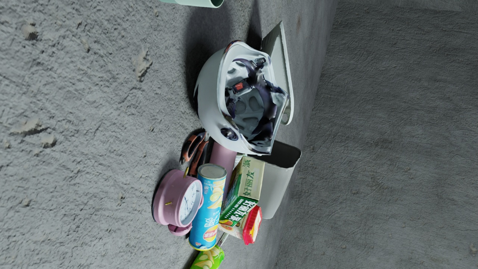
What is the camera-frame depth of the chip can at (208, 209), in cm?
83.5
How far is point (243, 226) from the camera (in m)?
1.019
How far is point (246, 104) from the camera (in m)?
0.694
